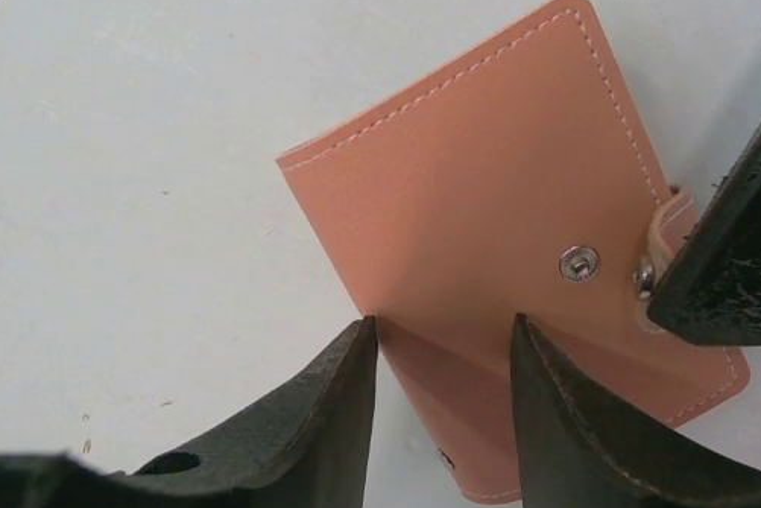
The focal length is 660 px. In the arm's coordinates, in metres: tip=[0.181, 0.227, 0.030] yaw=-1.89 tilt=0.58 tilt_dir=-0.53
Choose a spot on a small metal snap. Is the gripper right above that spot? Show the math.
Small metal snap: at (579, 259)
Spot straight below the gripper: (441, 329)
Offset right in the image ~ 0.030 m
Offset up in the image ~ 0.017 m
Image right, in the arm's axes = (cos(yaw), sin(yaw)) = (cos(-1.89), sin(-1.89)) = (-0.314, -0.949)
Image up, in the arm's axes = (-sin(yaw), cos(yaw)) = (0.949, -0.314)
Move = offset right * image right + offset up * image up = 0.030 * (-0.314, -0.949) + 0.017 * (0.949, -0.314) = (0.007, -0.034) m
Target = tip + move = (0.181, 0.227) + (0.007, -0.034) = (0.188, 0.193) m
Distance to move = sqrt(0.007**2 + (-0.034)**2) = 0.035 m
Lined up (within 0.02 m)? 0.035 >= 0.02, so no
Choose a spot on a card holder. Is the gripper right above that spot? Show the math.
Card holder: at (485, 193)
Spot straight below the gripper: (441, 329)
Offset right in the image ~ 0.008 m
Offset up in the image ~ 0.032 m
Image right, in the arm's axes = (cos(yaw), sin(yaw)) = (cos(-1.89), sin(-1.89)) = (-0.314, -0.949)
Image up, in the arm's axes = (-sin(yaw), cos(yaw)) = (0.949, -0.314)
Move = offset right * image right + offset up * image up = 0.008 * (-0.314, -0.949) + 0.032 * (0.949, -0.314) = (0.028, -0.018) m
Target = tip + move = (0.181, 0.227) + (0.028, -0.018) = (0.209, 0.209) m
Distance to move = sqrt(0.028**2 + (-0.018)**2) = 0.033 m
Lined up (within 0.02 m)? 0.033 >= 0.02, so no
